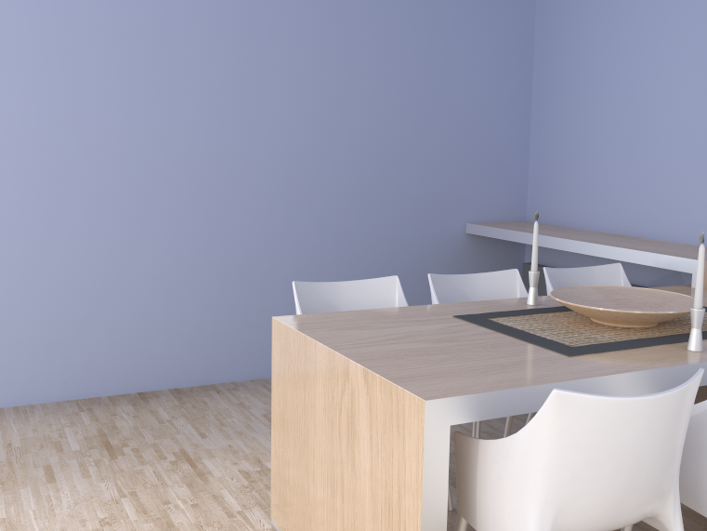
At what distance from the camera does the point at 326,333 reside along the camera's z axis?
251cm

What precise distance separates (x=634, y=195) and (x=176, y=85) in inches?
97.7

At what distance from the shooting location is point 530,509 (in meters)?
1.78

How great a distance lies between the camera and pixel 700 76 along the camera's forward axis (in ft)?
13.0

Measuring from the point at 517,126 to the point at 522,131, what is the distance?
0.05 m

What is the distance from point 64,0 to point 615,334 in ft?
9.72

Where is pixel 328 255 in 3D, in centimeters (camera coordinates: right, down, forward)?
(-14, -6, 468)

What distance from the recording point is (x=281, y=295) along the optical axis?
459 cm

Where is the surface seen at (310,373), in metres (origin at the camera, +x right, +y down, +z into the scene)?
(-0.13, 0.32, 2.46)

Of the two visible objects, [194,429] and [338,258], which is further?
[338,258]

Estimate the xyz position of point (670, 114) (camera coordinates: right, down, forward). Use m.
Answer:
(1.62, -0.77, 4.14)

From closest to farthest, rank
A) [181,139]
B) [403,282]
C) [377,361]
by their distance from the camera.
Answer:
[377,361]
[181,139]
[403,282]

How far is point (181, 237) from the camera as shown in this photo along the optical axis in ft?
14.1

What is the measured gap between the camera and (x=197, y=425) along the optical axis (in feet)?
12.6

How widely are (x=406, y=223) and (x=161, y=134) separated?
1514 mm

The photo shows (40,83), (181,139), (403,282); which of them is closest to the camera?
(40,83)

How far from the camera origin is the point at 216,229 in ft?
14.4

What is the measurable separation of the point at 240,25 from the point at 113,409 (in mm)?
2041

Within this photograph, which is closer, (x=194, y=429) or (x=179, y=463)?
(x=179, y=463)

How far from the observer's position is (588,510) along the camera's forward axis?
5.88 ft

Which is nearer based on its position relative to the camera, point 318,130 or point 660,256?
point 660,256

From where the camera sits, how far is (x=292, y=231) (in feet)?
15.0

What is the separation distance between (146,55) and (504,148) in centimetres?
222
